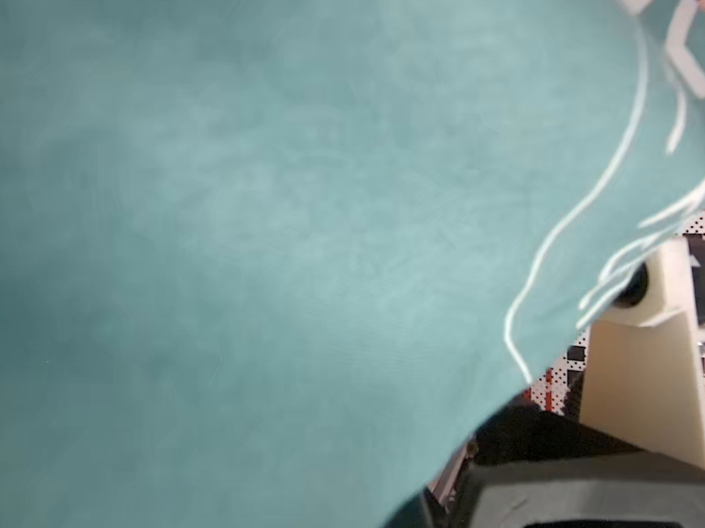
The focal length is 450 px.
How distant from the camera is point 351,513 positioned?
0.08 metres

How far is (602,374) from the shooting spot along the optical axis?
18.1 centimetres

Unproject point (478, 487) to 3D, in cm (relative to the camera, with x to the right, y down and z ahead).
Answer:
(2.8, 4.5, 10.2)

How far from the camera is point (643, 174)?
0.211 ft

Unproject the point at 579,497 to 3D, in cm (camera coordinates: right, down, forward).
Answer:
(5.6, 5.3, 11.3)

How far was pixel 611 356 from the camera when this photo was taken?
178 millimetres

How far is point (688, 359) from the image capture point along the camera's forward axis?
6.26 inches

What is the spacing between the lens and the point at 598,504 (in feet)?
0.38

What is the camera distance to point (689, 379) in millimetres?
159

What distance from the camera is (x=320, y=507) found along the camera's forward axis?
78mm

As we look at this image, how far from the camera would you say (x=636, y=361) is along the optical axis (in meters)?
0.17
